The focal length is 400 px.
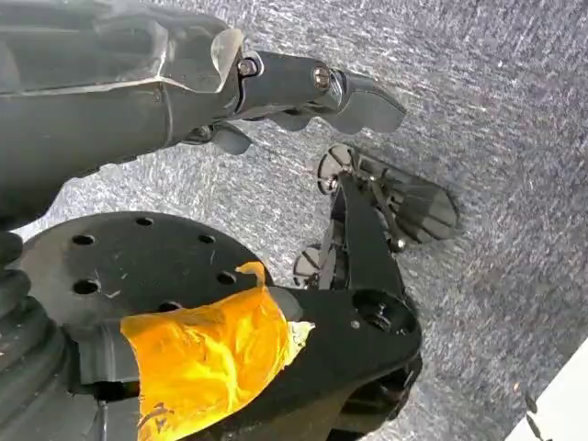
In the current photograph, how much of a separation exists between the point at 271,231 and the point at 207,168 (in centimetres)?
18.9

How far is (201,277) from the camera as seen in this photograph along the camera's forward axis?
0.167 m

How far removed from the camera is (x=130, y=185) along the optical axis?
3.049ft

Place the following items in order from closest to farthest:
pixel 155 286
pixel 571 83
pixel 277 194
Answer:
pixel 155 286, pixel 571 83, pixel 277 194

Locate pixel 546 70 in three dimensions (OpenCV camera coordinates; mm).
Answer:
(317, -189, 487)

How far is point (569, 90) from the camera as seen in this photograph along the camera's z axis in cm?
47.9

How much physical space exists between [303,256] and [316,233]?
1.93 inches

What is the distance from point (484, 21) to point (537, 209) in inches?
10.15

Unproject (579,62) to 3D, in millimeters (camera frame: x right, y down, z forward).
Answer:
(346, -192, 469)

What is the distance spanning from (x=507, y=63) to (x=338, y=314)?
1.454 feet

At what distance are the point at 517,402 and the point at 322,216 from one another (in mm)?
428

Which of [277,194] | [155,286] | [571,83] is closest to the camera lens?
[155,286]

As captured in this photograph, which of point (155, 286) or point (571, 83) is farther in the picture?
point (571, 83)

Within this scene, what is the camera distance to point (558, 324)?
0.544 meters

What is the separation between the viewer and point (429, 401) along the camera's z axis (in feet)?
2.231

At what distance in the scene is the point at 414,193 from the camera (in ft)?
1.925

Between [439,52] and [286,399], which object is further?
[439,52]

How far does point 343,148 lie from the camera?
635 mm

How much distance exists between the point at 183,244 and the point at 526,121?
1.650 feet

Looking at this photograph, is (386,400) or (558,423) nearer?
(386,400)

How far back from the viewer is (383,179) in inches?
23.77

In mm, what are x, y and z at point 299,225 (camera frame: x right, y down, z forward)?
(11, 9, 727)

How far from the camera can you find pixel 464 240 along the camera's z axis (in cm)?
58.2
